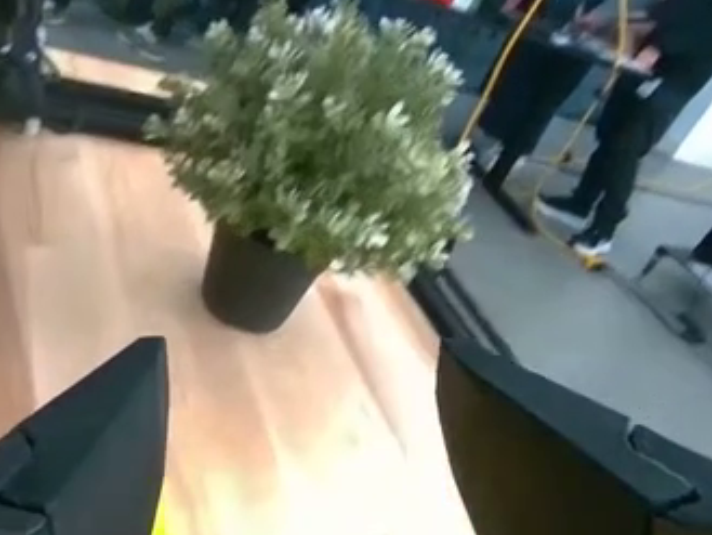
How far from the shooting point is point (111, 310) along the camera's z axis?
0.437 m

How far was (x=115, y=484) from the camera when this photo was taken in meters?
0.074

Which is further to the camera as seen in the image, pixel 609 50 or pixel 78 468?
pixel 609 50

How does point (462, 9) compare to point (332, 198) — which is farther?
point (462, 9)

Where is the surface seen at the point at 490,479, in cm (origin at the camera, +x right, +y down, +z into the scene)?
(1.6, 2.6, 9.2)

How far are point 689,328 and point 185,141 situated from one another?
304.2cm

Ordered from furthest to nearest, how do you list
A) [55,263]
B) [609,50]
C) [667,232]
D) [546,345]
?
[667,232] > [609,50] > [546,345] > [55,263]

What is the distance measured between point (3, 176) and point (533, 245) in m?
2.866

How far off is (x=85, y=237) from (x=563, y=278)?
274.3 centimetres

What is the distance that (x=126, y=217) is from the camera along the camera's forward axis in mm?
527

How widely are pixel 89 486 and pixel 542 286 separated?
2.897 m

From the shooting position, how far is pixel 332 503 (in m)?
0.398

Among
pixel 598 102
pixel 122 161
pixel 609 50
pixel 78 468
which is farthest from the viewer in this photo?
pixel 598 102

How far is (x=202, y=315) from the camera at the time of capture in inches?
18.72

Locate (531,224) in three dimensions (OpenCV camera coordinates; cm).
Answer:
(76.2, -19.7, 329.2)

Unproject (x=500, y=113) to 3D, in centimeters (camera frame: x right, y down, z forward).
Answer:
(65.0, -71.2, 336.0)

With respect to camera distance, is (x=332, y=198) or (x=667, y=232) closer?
(x=332, y=198)

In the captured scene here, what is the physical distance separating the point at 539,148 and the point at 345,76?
3.406 meters

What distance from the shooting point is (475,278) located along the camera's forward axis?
270.0 centimetres

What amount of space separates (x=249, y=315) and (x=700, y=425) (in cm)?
239.0

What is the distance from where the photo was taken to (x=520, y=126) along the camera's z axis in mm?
3328

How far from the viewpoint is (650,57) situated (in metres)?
2.852

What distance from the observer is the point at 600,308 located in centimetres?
294.0
